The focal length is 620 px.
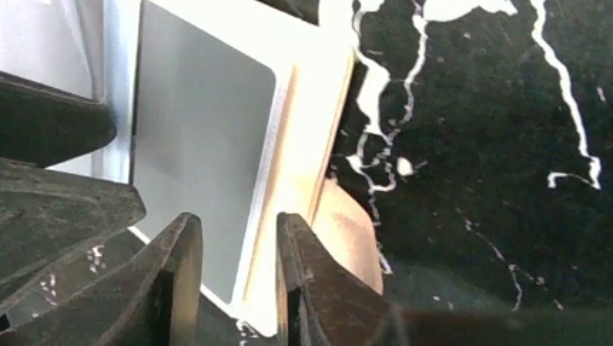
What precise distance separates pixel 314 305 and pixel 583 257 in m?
0.076

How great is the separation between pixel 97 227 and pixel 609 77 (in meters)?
0.129

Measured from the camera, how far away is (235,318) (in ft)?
0.716

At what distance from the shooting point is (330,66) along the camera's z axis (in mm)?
153

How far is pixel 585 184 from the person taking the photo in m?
0.132

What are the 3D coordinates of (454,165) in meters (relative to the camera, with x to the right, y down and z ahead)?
(0.034, -0.002, 0.147)

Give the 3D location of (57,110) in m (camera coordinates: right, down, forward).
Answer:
(-0.080, -0.020, 0.193)

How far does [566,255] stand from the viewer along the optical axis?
0.460 feet

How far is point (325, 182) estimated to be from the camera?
0.557 feet

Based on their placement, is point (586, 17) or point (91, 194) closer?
point (586, 17)

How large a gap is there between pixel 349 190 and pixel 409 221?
0.018 m

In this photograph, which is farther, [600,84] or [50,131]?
[50,131]

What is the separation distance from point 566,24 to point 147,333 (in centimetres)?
9.5

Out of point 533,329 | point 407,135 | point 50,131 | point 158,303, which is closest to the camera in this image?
point 533,329

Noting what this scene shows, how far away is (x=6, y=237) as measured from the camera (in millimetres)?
153

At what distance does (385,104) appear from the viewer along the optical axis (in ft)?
0.494

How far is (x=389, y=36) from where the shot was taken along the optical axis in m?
0.143

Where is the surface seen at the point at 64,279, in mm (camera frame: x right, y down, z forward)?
(-115, 51, 288)

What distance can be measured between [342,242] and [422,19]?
65 millimetres

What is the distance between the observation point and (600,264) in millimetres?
137

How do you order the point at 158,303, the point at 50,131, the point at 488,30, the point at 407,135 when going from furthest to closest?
the point at 50,131 > the point at 407,135 > the point at 488,30 > the point at 158,303

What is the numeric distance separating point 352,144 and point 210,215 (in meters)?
0.063

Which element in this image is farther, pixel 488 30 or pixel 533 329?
pixel 488 30
